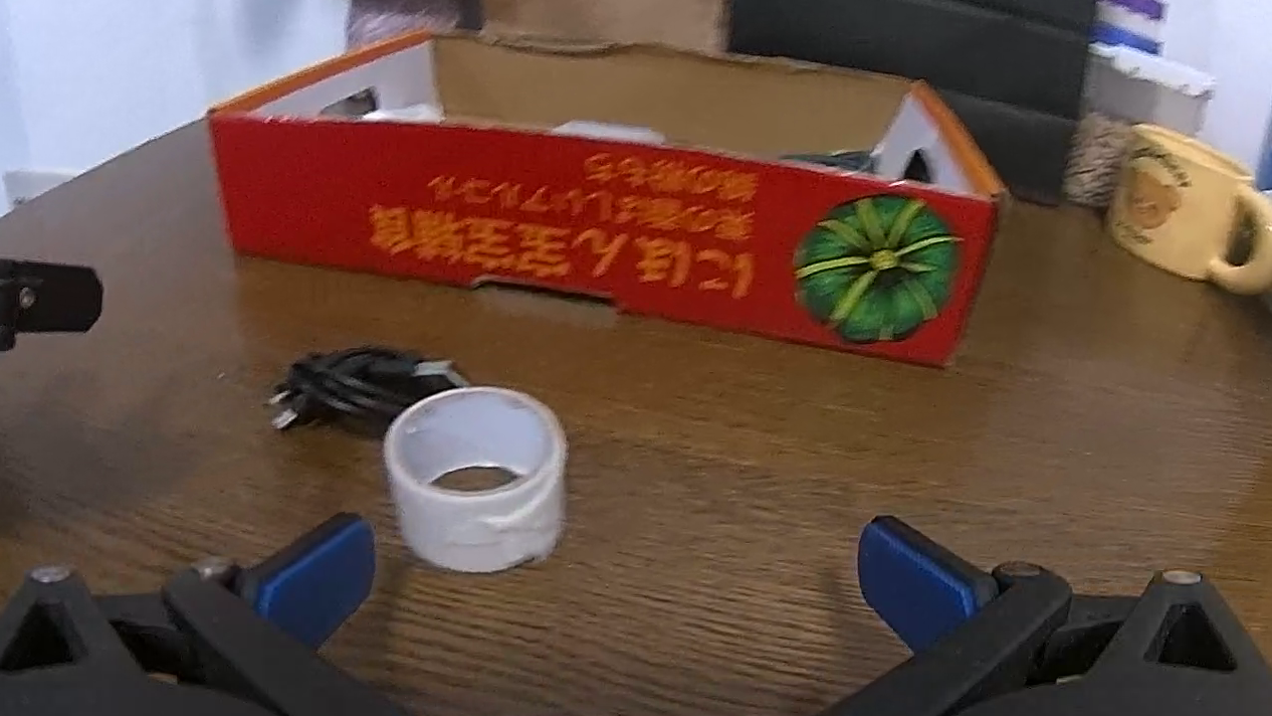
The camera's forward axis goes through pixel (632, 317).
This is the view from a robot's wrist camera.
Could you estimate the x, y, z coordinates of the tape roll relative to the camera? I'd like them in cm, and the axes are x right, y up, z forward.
(-2.7, -4.3, 17.0)
